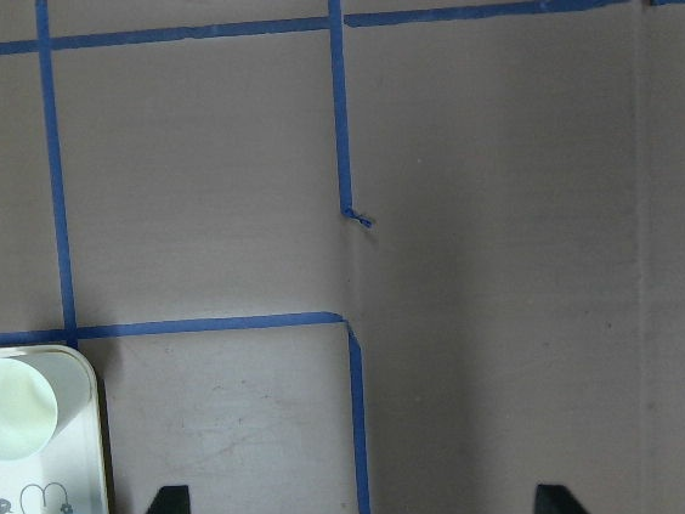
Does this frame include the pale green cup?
yes
